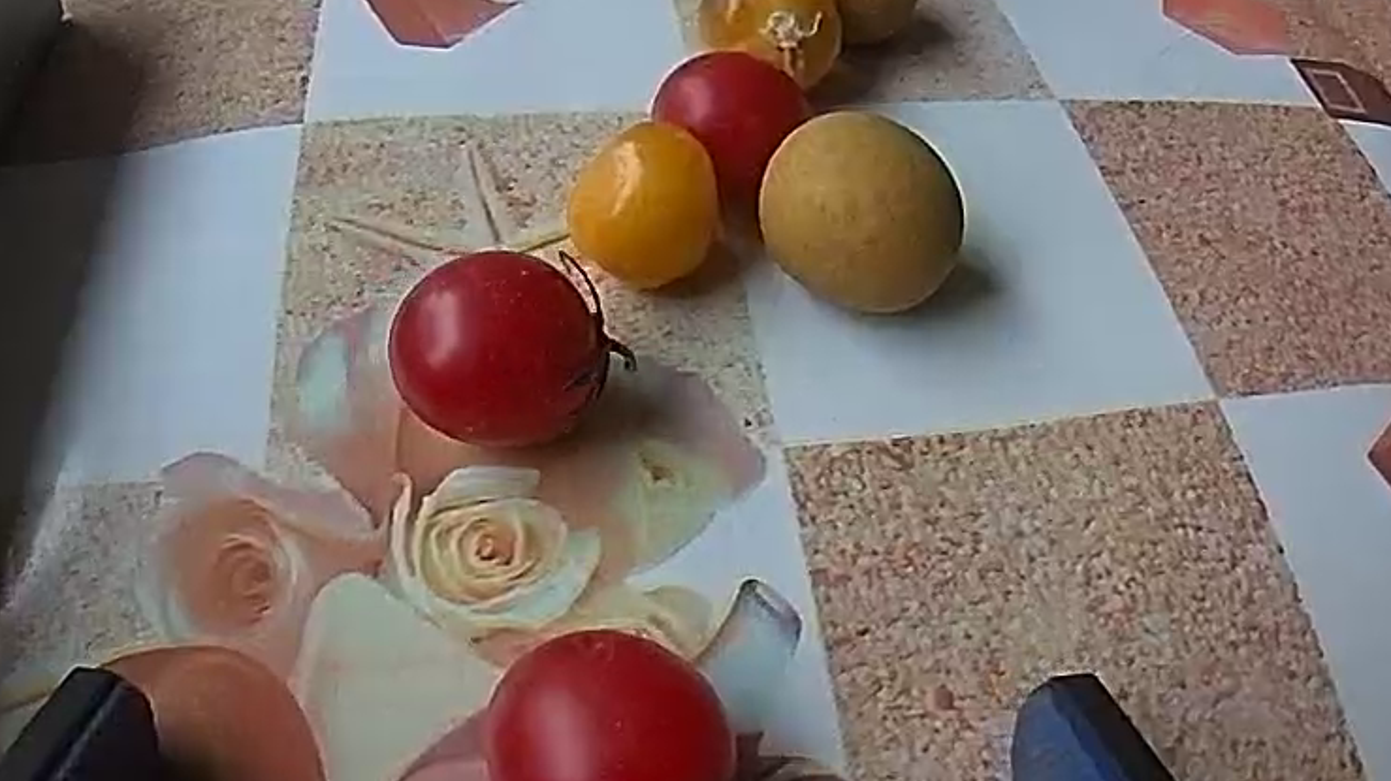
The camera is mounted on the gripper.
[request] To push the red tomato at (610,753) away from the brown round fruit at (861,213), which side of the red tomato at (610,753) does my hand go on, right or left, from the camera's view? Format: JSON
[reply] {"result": "right"}
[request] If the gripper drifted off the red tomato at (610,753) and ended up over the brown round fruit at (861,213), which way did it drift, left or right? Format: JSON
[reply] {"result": "right"}
